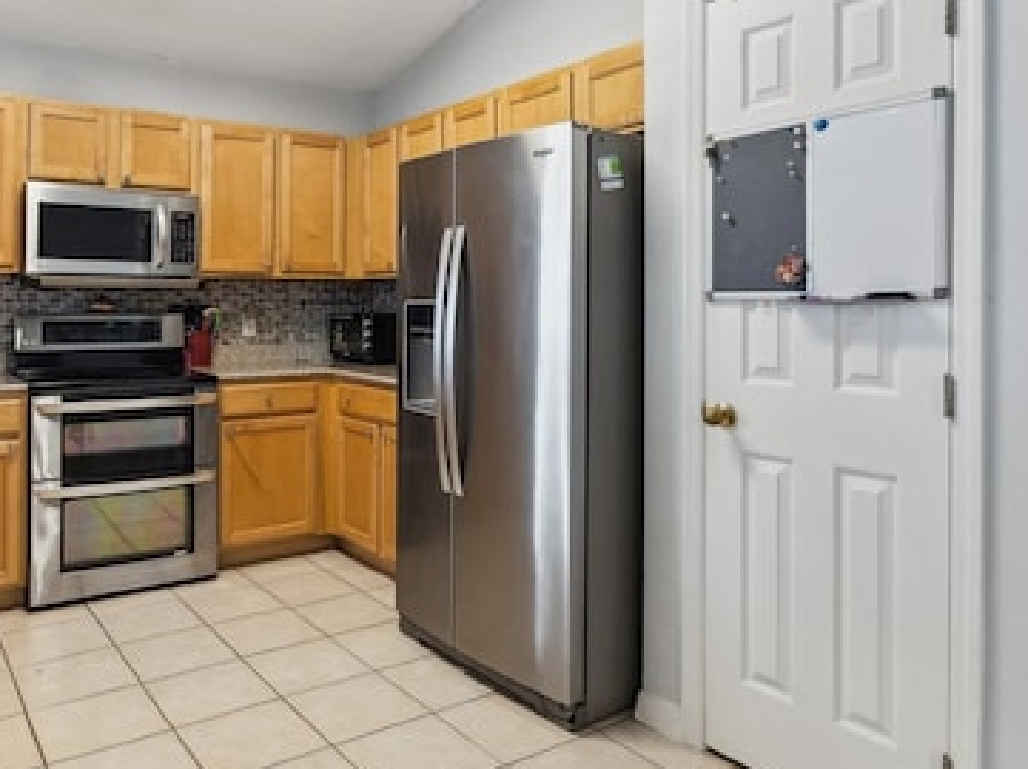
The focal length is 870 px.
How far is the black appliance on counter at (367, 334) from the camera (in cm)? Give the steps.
Edge pixels: (328, 338), (397, 338)
Real size ≈ 36.3 cm
Size in the image = 397 − 328 = 69 px
Depth = focal length × real size ÷ size in the image = 870 × 36.3 ÷ 69 = 457.7 cm
